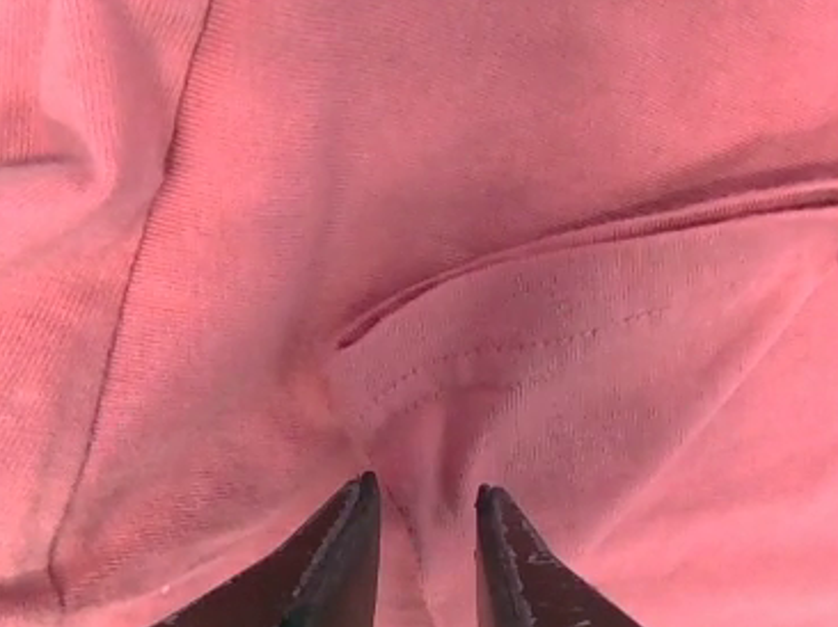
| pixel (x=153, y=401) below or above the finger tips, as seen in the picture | Above. |
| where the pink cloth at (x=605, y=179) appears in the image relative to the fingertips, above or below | Above. |
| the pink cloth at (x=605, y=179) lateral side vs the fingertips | Right. |
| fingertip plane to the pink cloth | 0.039 m. |
